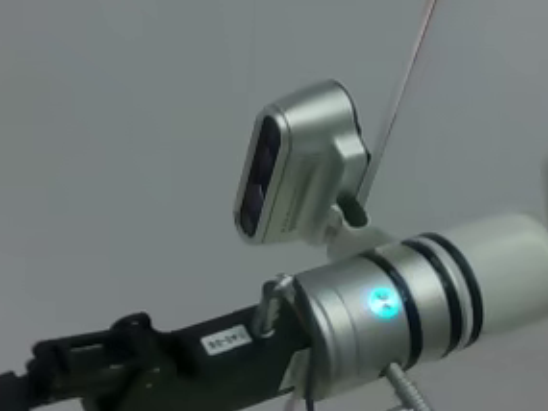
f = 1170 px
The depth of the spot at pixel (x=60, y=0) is 91 centimeters.
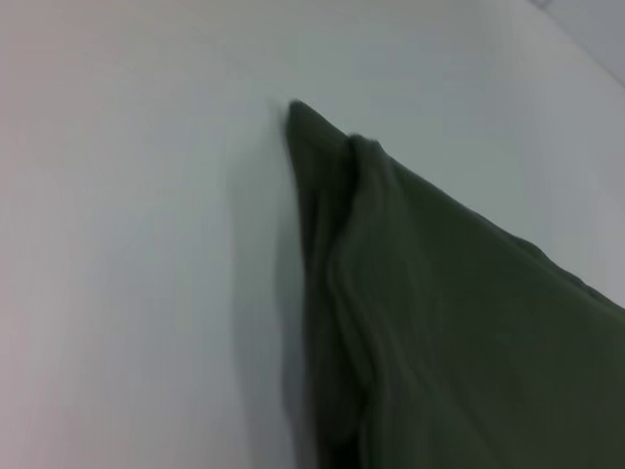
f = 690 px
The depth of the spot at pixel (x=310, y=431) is 22 centimeters.
